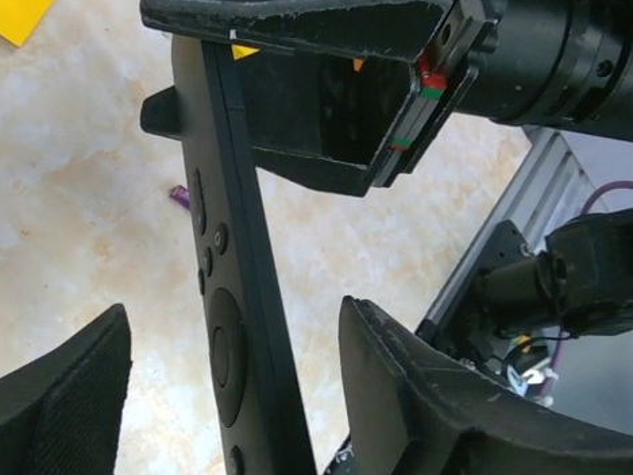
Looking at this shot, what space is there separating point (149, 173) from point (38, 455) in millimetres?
313

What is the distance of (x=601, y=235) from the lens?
0.457 meters

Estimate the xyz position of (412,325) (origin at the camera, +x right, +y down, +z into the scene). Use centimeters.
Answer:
(7.7, 7.3, 49.2)

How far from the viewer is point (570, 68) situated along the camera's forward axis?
20.5cm

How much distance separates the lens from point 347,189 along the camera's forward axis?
0.718 feet

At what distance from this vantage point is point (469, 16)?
167 mm

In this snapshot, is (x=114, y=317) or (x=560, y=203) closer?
(x=114, y=317)

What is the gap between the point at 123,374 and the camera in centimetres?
12.6

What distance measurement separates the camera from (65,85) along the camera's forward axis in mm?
345

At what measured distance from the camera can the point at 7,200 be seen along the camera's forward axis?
30.3 cm

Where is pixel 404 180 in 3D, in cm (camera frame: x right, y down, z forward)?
(7.7, -5.2, 54.2)

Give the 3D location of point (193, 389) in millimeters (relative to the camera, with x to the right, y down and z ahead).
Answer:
(-75, 92, 346)

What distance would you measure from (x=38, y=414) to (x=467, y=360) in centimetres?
45.9

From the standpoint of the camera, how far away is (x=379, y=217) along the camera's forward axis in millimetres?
506

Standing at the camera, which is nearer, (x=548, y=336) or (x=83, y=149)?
(x=83, y=149)

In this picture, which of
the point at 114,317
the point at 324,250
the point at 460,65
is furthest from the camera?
the point at 324,250

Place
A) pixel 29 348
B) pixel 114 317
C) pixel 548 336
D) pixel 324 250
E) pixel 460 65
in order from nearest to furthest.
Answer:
pixel 114 317 < pixel 460 65 < pixel 29 348 < pixel 324 250 < pixel 548 336

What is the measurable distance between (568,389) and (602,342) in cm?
10.3

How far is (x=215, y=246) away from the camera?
147 millimetres

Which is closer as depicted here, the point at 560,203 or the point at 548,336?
the point at 548,336

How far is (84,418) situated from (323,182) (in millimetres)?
137

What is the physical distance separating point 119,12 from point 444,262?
1.132 ft

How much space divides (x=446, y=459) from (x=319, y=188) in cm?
14.5
